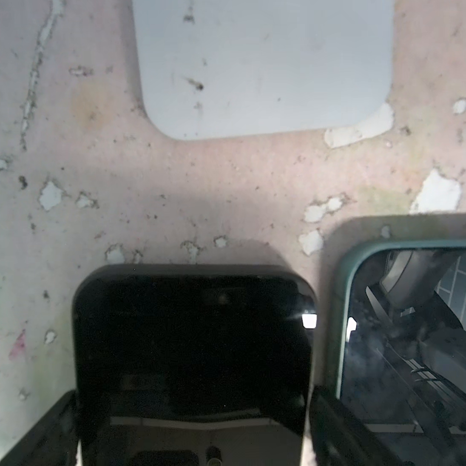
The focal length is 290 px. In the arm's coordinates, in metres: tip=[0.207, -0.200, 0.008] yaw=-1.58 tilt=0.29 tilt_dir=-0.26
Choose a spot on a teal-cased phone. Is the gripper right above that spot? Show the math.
Teal-cased phone: at (459, 344)
Going straight down, the gripper lands at: (191, 400)
Gap right in the picture ≈ 0.087 m
Gap up in the picture ≈ 0.018 m
Picture right, in the arm's axes = (cos(yaw), sin(yaw)) = (cos(-1.58), sin(-1.58)) = (-0.009, -1.000)
Picture up, in the arm's axes = (-sin(yaw), cos(yaw)) = (1.000, -0.009)
Move = gap right * picture right + gap up * picture up = 0.087 * (-0.009, -1.000) + 0.018 * (1.000, -0.009) = (0.017, -0.087) m
Target = tip + move = (0.207, -0.200) + (0.017, -0.087) = (0.224, -0.287) m
Length of the move = sqrt(0.017^2 + (-0.087)^2) = 0.089 m
Lined up (within 0.02 m)? 0.089 >= 0.02, so no
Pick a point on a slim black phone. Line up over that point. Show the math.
Slim black phone: at (194, 344)
Going straight down, the gripper lands at: (191, 400)
Gap right in the picture ≈ 0.000 m
Gap up in the picture ≈ 0.022 m
Picture right, in the arm's axes = (cos(yaw), sin(yaw)) = (cos(-1.58), sin(-1.58)) = (-0.009, -1.000)
Picture up, in the arm's axes = (-sin(yaw), cos(yaw)) = (1.000, -0.009)
Move = gap right * picture right + gap up * picture up = 0.000 * (-0.009, -1.000) + 0.022 * (1.000, -0.009) = (0.022, 0.000) m
Target = tip + move = (0.207, -0.200) + (0.022, 0.000) = (0.229, -0.200) m
Length of the move = sqrt(0.022^2 + 0.000^2) = 0.022 m
Lined up to begin with (within 0.02 m)? 0.022 >= 0.02, so no
